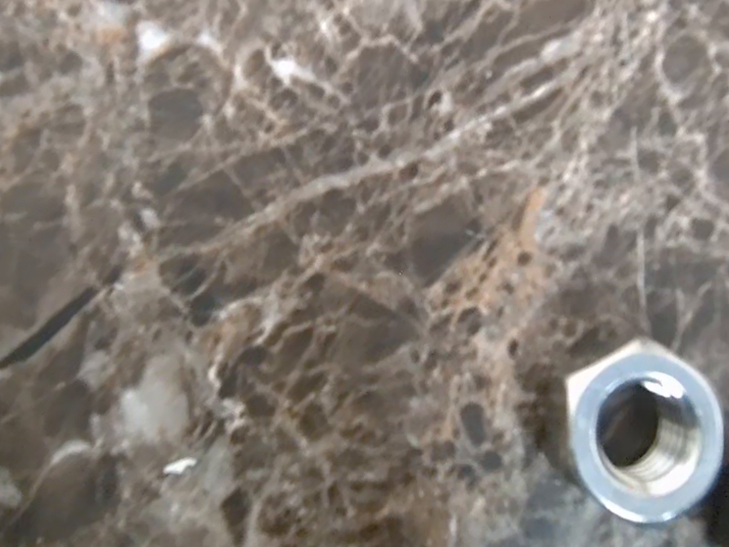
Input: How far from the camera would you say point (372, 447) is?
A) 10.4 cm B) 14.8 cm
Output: A
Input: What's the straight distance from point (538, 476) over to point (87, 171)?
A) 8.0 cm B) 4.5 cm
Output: A
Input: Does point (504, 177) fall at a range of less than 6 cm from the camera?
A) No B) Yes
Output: A
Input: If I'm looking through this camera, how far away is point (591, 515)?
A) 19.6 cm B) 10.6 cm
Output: B
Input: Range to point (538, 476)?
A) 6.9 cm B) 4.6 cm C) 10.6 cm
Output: C
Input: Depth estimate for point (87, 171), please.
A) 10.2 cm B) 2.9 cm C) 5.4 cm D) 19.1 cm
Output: A
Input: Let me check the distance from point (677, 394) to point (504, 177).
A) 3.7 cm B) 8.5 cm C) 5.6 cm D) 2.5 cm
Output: A
